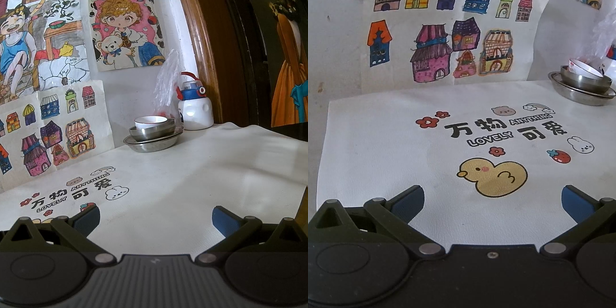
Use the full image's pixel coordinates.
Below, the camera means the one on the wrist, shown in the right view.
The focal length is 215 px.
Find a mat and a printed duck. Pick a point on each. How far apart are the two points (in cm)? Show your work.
Mat: pixel (376, 156), depth: about 21.5 cm
Printed duck: pixel (493, 176), depth: about 21.8 cm
Offset in the image plane: about 13.2 cm
Depth offset = 21.8 - 21.5 = 0.3 cm
Total distance = sqrt(offset in the image plane^2 + depth offset^2) = sqrt(13.2^2 + 0.3^2) = 13.2 cm
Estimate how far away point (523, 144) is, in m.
0.275
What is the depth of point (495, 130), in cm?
29.8
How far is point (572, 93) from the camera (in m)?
0.428
